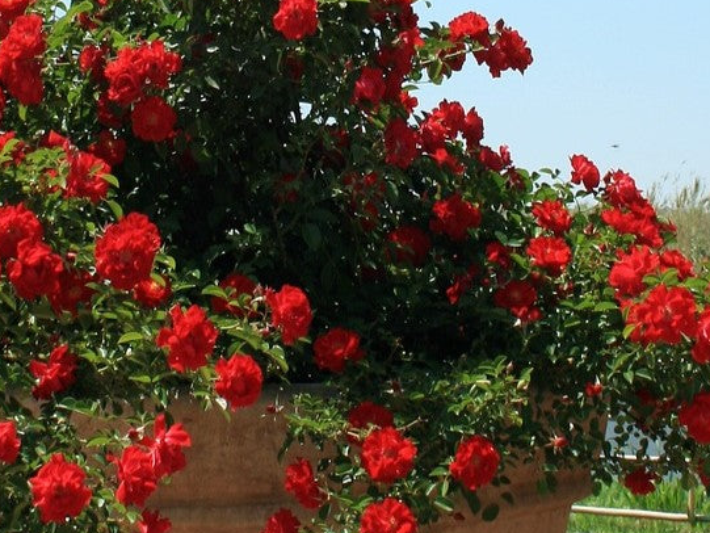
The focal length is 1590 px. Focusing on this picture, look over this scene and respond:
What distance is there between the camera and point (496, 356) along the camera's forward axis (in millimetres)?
2826

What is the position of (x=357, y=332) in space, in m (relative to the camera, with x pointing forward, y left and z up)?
(2.93, 0.00, -0.12)

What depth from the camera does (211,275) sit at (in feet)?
9.39

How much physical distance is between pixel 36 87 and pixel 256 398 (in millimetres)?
749

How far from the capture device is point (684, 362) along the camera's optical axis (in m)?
2.72

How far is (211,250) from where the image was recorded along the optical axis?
2851 mm

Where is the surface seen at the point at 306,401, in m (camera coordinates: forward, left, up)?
(2.66, 0.08, -0.22)

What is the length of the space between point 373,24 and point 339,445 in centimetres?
80

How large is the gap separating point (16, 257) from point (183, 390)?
0.37 metres

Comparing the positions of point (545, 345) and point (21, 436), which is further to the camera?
point (545, 345)

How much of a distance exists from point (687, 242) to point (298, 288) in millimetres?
13422

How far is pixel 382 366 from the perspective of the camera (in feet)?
9.15

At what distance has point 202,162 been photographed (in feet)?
9.63

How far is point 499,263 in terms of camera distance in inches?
121

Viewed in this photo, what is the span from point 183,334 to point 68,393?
0.27 meters

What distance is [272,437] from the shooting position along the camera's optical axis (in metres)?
2.71

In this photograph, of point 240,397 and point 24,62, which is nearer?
point 240,397

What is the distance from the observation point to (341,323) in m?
2.95

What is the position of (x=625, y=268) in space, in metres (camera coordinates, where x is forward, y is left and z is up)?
(2.74, -0.46, 0.00)

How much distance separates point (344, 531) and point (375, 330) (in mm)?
509
